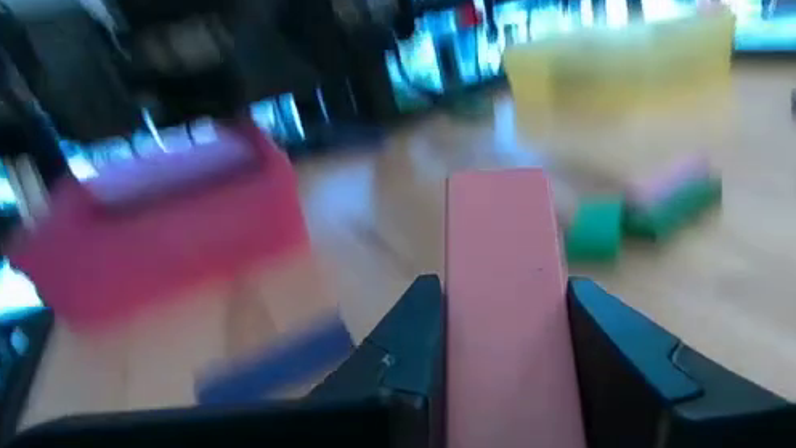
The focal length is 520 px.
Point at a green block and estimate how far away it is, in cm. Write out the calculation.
Pixel: (596, 232)
Endpoints: (568, 229), (621, 229)
Size in the image = 621 - 568 = 53 px
Real size ~ 3.0 cm
Distance = focal length * real size / size in the image = 520 * 3.0 / 53 = 29.4 cm
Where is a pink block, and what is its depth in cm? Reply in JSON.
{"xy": [109, 264], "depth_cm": 34.8}
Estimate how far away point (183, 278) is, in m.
0.375
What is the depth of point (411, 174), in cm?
50.6
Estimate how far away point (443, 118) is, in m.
0.671
